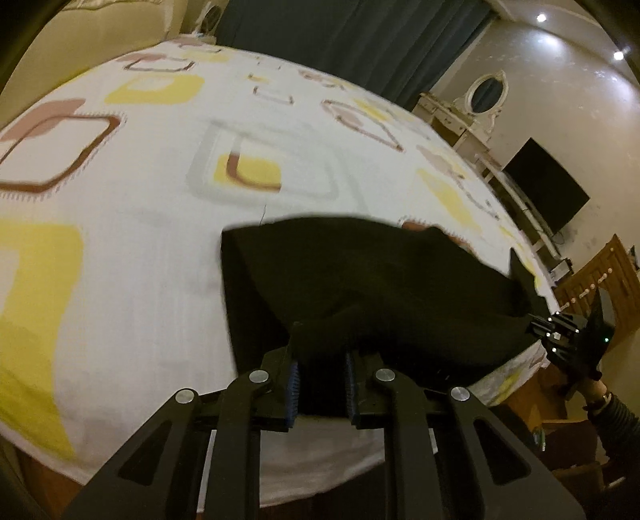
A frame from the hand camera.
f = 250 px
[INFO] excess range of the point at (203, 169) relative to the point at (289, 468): 125 mm
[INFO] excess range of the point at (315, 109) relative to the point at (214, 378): 409 mm
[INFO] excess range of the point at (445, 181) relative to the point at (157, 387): 547 mm
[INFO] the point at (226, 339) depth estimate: 156 mm
